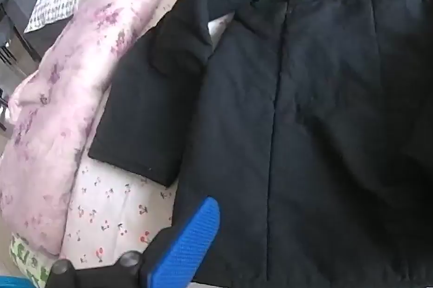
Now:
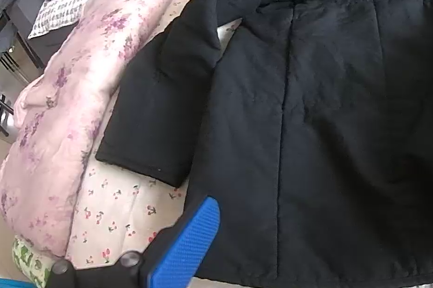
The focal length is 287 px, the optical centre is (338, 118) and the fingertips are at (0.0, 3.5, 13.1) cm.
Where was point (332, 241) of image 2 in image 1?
[323, 244]
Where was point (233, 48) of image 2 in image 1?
[226, 43]
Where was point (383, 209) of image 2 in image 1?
[378, 212]
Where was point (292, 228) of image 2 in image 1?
[283, 230]
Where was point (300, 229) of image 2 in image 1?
[292, 231]
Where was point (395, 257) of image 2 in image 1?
[388, 261]
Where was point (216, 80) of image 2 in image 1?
[207, 76]
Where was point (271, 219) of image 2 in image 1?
[262, 221]
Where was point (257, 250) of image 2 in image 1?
[249, 251]
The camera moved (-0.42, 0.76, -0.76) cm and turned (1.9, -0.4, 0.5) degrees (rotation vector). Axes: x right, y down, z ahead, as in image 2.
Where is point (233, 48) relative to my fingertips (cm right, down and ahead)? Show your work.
Same point in image 1: (226, 43)
Lens distortion: too large to triangulate
Depth by eye ≈ 32.0 cm
Right of the camera ≈ -12.6 cm
Down from the camera ≈ -8.4 cm
From the fingertips = (right, down, depth) - fingertips = (-12.6, -8.4, 32.0) - (0.0, 3.5, 13.1) = (-12.6, -11.9, 18.9) cm
Between the fingers? no
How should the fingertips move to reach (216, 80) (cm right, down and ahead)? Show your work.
Same point in image 1: (207, 76)
Lens distortion: too large to triangulate
Depth by eye ≈ 28.2 cm
Right of the camera ≈ -13.0 cm
Down from the camera ≈ -4.1 cm
From the fingertips = (right, down, depth) - fingertips = (-13.0, -4.1, 28.2) - (0.0, 3.5, 13.1) = (-13.0, -7.6, 15.1) cm
Between the fingers? no
